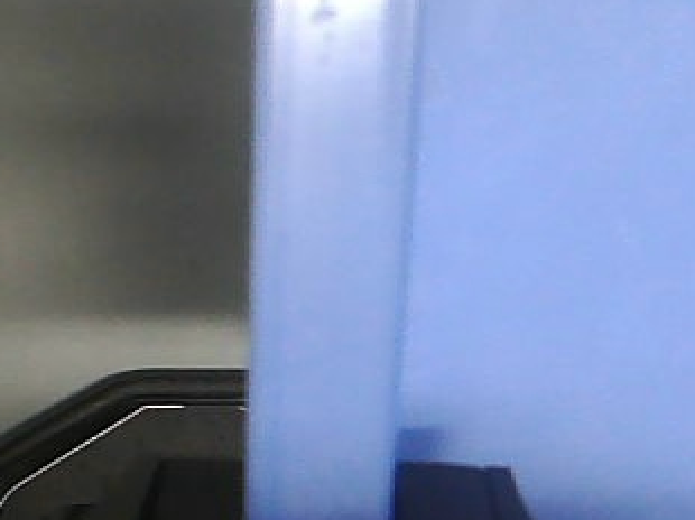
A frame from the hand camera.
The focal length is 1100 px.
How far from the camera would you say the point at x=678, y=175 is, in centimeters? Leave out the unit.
13.2
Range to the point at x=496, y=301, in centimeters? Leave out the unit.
13.2
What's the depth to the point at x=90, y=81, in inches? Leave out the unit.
37.1
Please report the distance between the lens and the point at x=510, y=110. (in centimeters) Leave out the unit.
12.7
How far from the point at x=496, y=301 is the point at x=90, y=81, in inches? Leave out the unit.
33.8
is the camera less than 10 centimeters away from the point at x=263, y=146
Yes
